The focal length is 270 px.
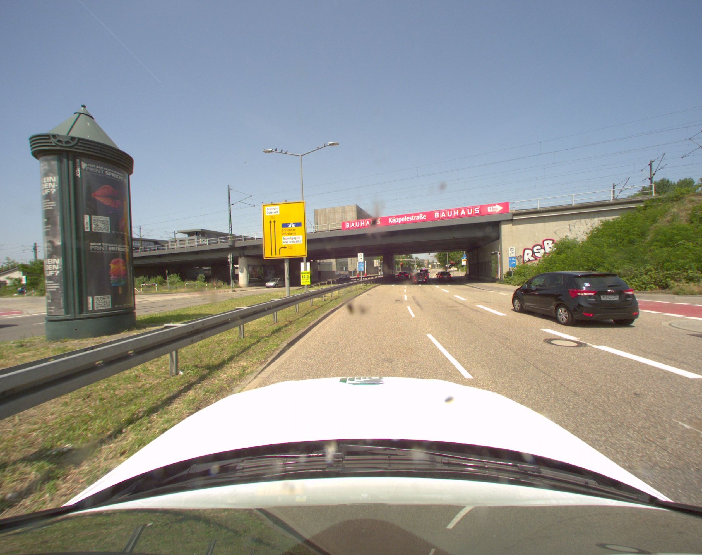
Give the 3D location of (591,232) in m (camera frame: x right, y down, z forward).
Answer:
(17.64, -3.25, 19.28)

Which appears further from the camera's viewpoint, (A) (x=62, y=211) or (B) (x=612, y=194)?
(B) (x=612, y=194)

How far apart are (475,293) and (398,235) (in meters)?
14.3

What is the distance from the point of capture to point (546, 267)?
20.7m

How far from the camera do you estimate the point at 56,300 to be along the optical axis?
6.11m

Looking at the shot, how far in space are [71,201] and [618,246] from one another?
26.2 m

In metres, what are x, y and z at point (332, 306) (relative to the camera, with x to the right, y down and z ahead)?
(-0.82, 1.27, 12.14)

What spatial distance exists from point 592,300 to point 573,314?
636 mm

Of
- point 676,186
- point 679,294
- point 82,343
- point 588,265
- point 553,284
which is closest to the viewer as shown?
point 82,343

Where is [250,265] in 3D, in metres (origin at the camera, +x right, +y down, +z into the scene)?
(-15.78, -1.94, 43.10)

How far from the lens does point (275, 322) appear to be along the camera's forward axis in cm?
807

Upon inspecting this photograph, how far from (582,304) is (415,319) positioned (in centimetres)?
462

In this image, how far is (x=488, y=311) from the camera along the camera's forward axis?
11.0 meters

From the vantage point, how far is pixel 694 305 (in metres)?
10.1

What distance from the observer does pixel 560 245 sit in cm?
2128

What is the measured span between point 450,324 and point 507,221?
21906 mm

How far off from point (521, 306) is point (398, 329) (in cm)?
566

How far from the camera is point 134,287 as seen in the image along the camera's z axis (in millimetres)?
7230

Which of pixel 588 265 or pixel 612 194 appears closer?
pixel 588 265

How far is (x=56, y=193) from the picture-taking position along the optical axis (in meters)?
6.01

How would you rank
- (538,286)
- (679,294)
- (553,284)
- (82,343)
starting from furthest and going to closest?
(679,294)
(538,286)
(553,284)
(82,343)

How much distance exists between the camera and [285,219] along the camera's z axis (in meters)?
14.9

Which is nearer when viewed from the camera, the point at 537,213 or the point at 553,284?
the point at 553,284
